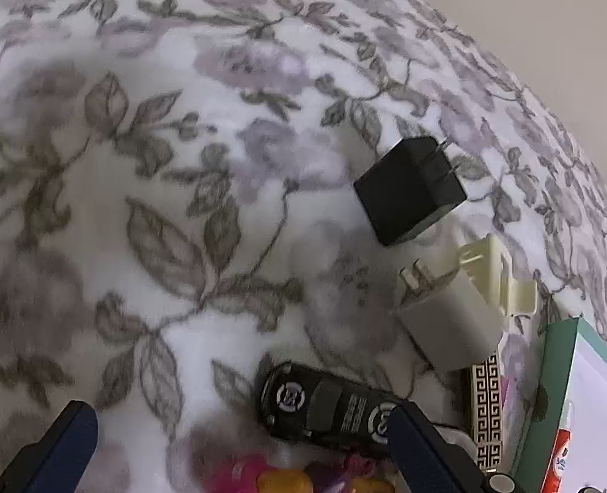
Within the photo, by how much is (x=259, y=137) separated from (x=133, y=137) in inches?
2.71

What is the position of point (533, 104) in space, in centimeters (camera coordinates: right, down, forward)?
(28.3, -18.0, 36.9)

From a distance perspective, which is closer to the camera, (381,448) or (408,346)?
(381,448)

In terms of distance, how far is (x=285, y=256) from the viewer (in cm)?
18.4

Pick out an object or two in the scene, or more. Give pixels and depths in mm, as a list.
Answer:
- black car-shaped toy (320,407): 144 mm

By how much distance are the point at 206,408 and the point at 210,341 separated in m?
0.030

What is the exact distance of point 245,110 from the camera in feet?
0.686

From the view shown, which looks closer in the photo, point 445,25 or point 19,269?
point 19,269

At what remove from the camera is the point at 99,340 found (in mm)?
139

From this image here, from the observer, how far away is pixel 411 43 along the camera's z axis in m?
0.307

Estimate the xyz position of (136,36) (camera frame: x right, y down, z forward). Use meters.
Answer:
(-0.098, -0.139, 0.197)

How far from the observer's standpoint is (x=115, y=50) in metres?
0.192

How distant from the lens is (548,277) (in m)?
0.262

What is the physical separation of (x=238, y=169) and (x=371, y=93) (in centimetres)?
12.2

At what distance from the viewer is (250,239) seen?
0.180 metres

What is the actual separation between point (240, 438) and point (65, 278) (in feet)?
0.351

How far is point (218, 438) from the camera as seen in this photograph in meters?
0.142

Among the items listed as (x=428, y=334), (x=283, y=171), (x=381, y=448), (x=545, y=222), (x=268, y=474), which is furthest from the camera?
(x=545, y=222)
